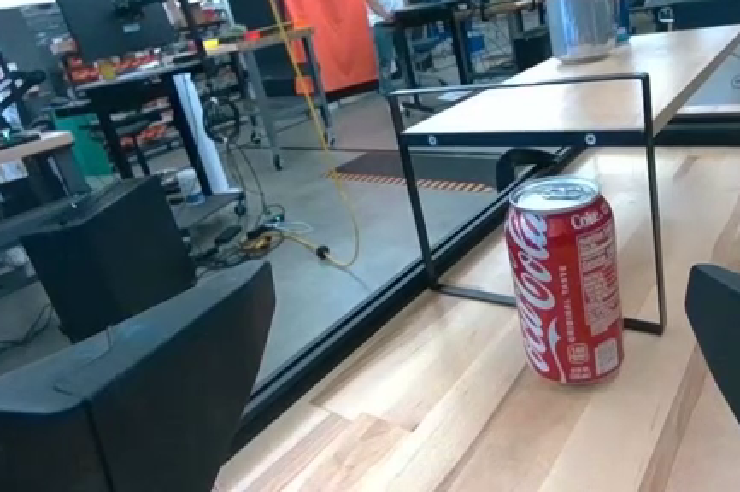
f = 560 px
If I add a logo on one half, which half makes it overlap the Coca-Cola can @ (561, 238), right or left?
right

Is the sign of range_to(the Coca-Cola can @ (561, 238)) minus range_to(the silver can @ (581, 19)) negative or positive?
negative

